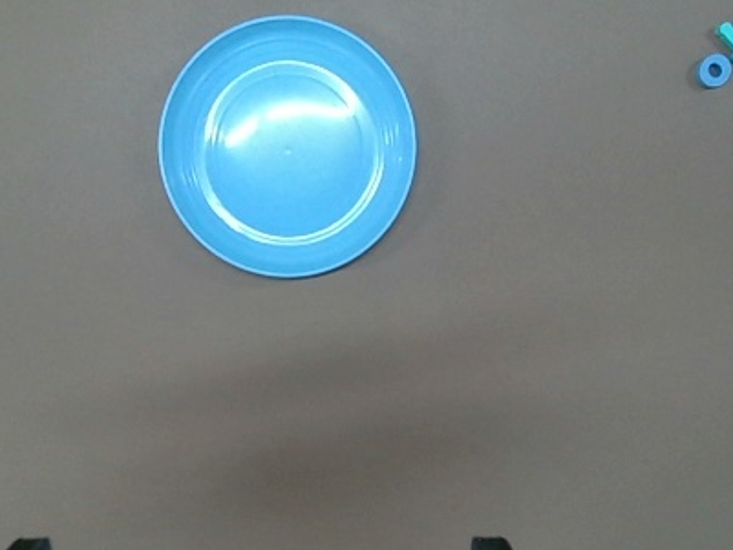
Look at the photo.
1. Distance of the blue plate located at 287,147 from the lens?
approximately 55.7 centimetres
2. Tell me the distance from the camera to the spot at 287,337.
approximately 57.6 centimetres
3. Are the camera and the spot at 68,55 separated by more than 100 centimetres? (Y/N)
N
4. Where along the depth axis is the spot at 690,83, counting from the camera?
approximately 58.1 centimetres
